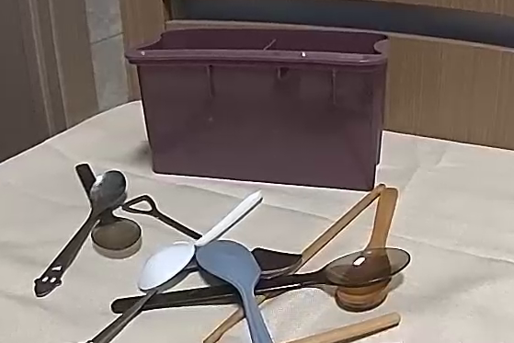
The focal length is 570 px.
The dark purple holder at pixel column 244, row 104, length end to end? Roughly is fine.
0.18 m
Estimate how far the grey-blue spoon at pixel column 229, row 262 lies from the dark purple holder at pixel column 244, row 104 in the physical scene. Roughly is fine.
0.14 m
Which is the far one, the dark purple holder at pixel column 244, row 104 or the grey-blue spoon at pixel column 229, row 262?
the dark purple holder
